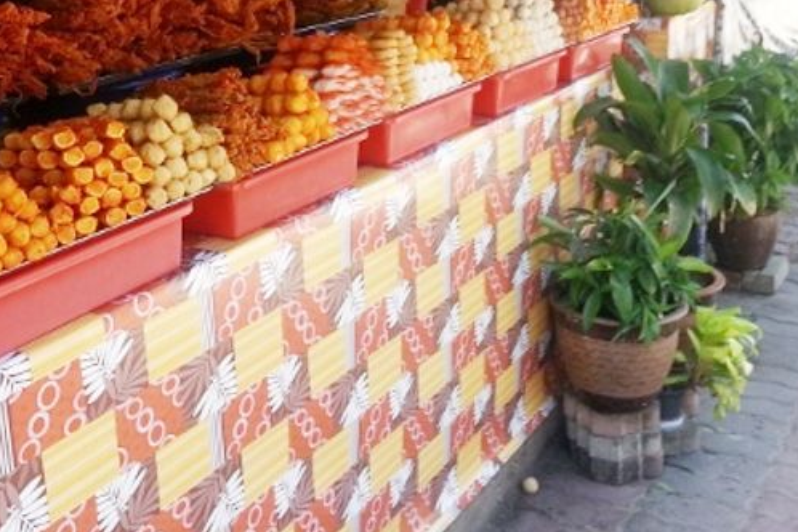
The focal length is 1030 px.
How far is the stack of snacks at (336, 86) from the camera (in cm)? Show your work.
Endpoints: (293, 35), (380, 120)
Real size ≈ 29.8 cm
Size in pixels = √((380 - 293)² + (120 - 35)²) = 122 px
Depth = focal length × real size / size in pixels = 1030 × 29.8 / 122 = 251.6 cm
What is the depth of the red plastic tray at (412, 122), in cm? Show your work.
Endpoints: (360, 155), (475, 103)
Real size ≈ 33.7 cm
Size in pixels = √((475 - 360)² + (155 - 103)²) = 126 px
Depth = focal length × real size / size in pixels = 1030 × 33.7 / 126 = 275.5 cm
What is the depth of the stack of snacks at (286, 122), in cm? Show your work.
Endpoints: (270, 71), (293, 156)
Real size ≈ 19.6 cm
Size in pixels = √((293 - 270)² + (156 - 71)²) = 88 px
Depth = focal length × real size / size in pixels = 1030 × 19.6 / 88 = 229.4 cm
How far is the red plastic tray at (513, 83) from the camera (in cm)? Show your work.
Endpoints: (474, 106), (561, 67)
Real size ≈ 30.5 cm
Size in pixels = √((561 - 474)² + (106 - 67)²) = 95 px
Depth = focal length × real size / size in pixels = 1030 × 30.5 / 95 = 330.7 cm
